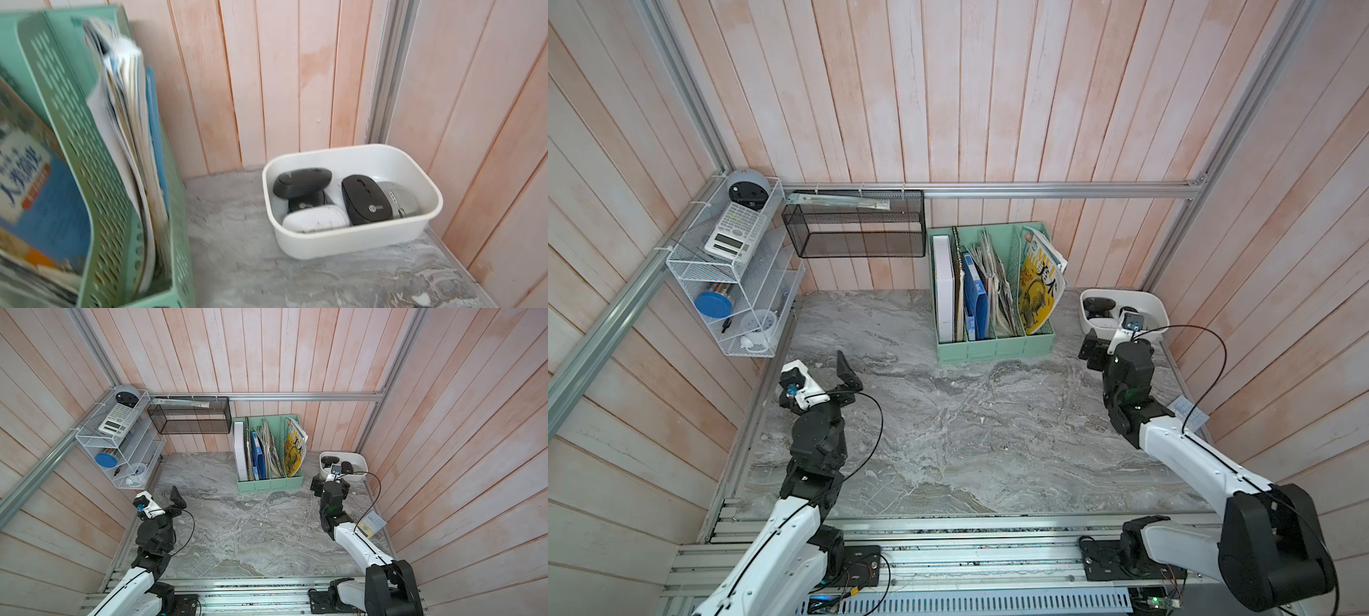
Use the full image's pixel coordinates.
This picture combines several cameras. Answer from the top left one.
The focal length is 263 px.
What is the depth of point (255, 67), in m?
0.437
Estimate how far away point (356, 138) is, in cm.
57.9
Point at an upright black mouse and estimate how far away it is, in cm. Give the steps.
Location: (361, 199)
Endpoints: (345, 204), (384, 194)
Size in pixels = sqrt((384 - 345)^2 + (204 - 194)^2) = 40 px
Physical size ≈ 6.0 cm
Depth = focal length * physical size / size in pixels = 263 * 6.0 / 40 = 39.5 cm
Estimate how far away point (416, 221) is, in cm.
33.8
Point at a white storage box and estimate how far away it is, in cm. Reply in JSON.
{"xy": [339, 243], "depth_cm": 34.2}
